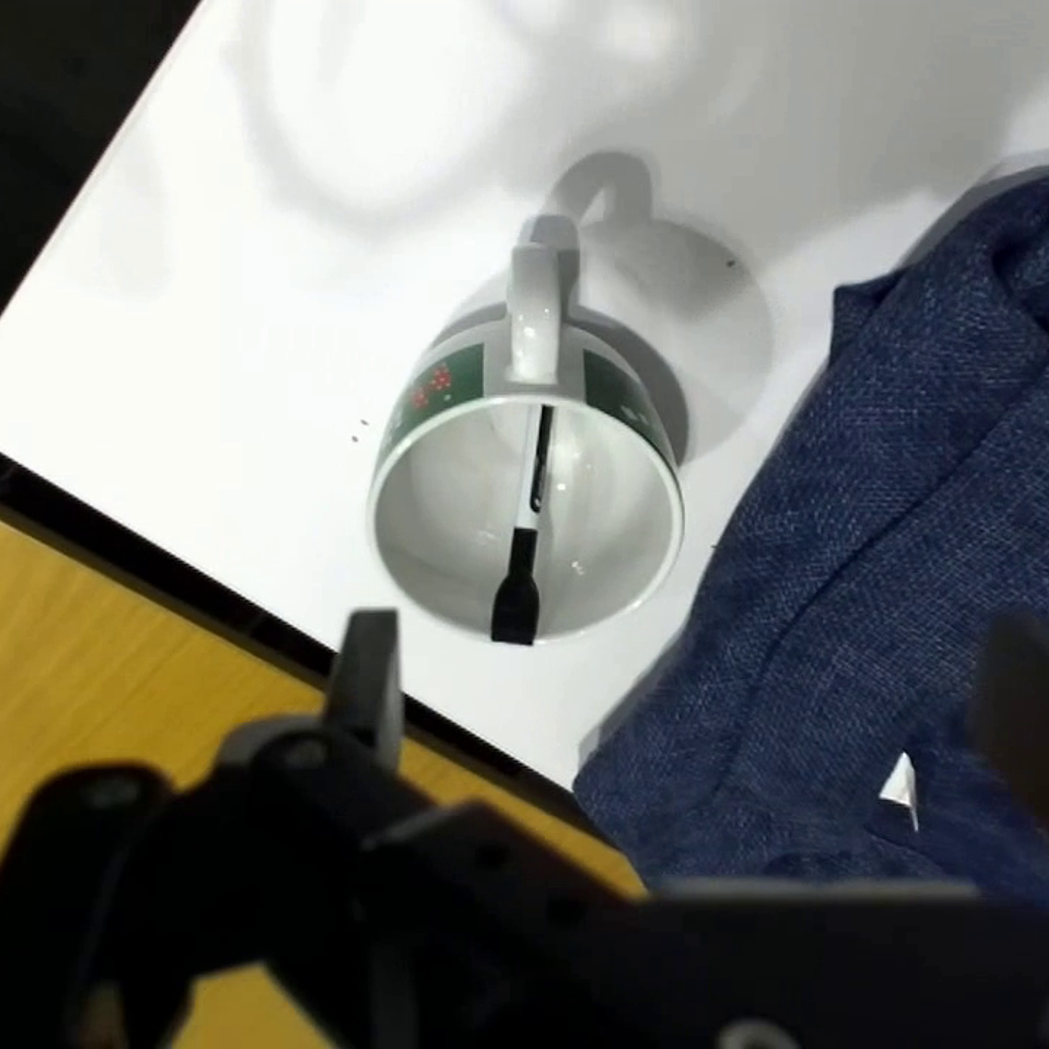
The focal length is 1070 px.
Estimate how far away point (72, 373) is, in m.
0.46
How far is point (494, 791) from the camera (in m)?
0.62
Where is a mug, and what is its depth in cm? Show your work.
Position in the image: (523, 512)
Edges: (431, 350), (607, 618)
Apparent span = sqrt((607 - 431)**2 + (618 - 350)**2) = 321 px
Physical span ~ 13.4 cm
Distance = focal length * physical span / apparent span = 1070 * 13.4 / 321 = 44.7 cm
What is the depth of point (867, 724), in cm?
50.7
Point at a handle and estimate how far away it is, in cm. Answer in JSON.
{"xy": [536, 308], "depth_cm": 37.8}
